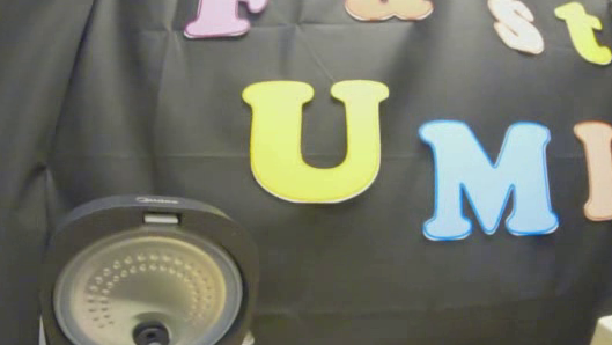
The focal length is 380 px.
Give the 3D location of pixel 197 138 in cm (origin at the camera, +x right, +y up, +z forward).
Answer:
(-28.8, 10.5, 95.2)

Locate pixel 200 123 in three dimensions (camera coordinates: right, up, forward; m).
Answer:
(-0.282, 0.153, 0.962)

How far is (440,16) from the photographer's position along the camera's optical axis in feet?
3.285

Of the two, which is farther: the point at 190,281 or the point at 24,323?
the point at 24,323

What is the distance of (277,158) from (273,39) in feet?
1.354

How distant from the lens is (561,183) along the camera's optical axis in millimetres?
890

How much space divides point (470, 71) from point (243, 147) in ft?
2.269

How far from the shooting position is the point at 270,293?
34.29 inches

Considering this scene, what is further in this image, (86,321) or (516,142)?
(516,142)

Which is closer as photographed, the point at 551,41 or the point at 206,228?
the point at 206,228

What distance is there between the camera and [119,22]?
1050 millimetres

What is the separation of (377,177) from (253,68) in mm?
480

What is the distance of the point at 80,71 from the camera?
999 millimetres

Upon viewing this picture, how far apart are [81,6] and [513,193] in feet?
5.105

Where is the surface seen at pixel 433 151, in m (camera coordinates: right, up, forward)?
(0.332, 0.065, 0.924)

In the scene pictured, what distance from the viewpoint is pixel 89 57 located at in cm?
101.0

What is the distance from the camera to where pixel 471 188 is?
2.954ft

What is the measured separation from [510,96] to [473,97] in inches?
5.00

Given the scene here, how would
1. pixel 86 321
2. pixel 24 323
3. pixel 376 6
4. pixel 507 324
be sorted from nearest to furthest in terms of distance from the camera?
pixel 86 321 → pixel 24 323 → pixel 507 324 → pixel 376 6

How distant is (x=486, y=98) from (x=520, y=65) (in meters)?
0.202

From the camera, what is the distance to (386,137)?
937 millimetres

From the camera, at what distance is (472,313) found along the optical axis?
847 mm

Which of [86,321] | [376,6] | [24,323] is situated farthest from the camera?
[376,6]
